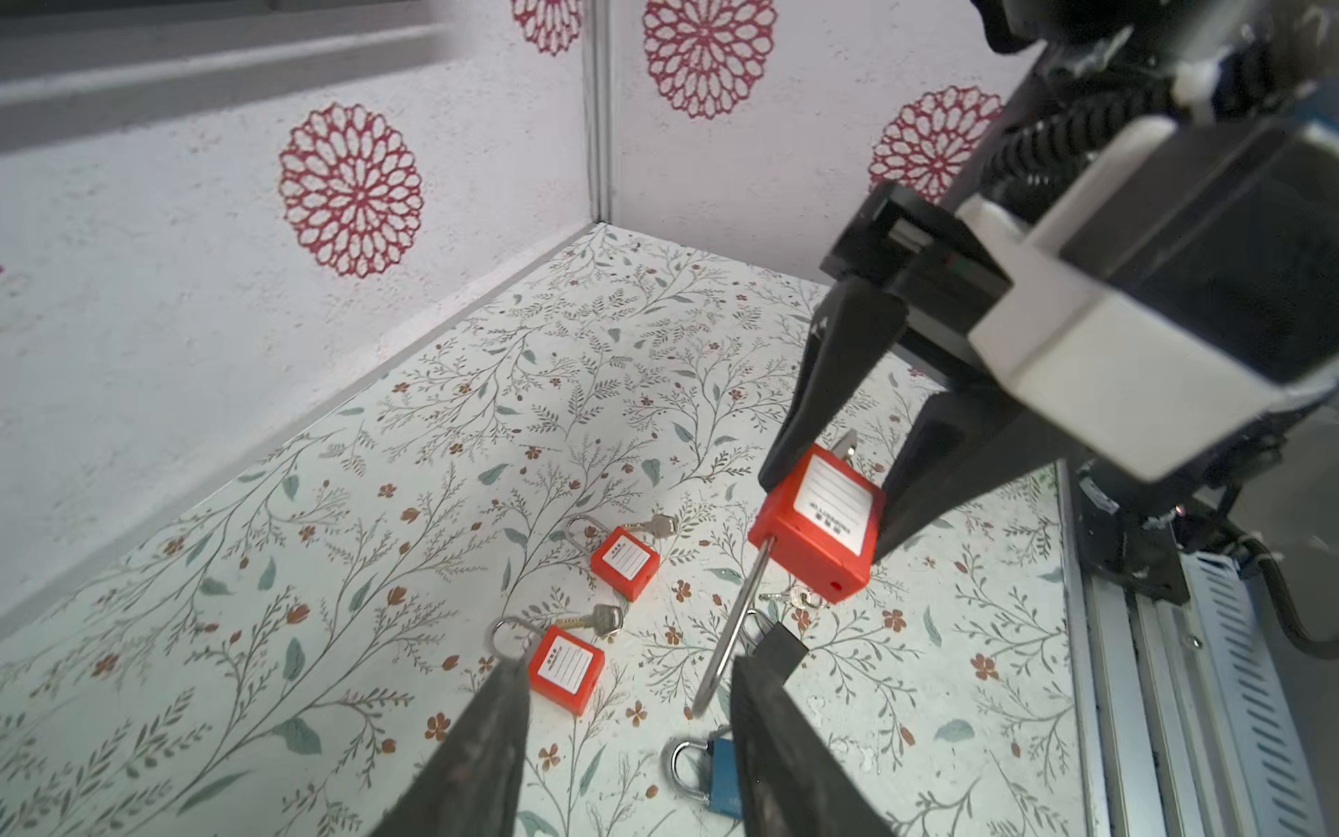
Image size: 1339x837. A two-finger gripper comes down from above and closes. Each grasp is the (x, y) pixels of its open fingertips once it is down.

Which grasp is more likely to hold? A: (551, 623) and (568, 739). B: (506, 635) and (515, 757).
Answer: A

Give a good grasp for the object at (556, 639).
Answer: [[527, 652], [608, 697]]

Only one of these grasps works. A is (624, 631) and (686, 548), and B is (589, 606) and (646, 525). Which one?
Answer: B

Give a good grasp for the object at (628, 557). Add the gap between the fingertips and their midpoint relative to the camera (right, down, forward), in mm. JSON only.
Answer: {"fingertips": [[579, 558], [679, 573]], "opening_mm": 85, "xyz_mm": [-1, 120, 397]}

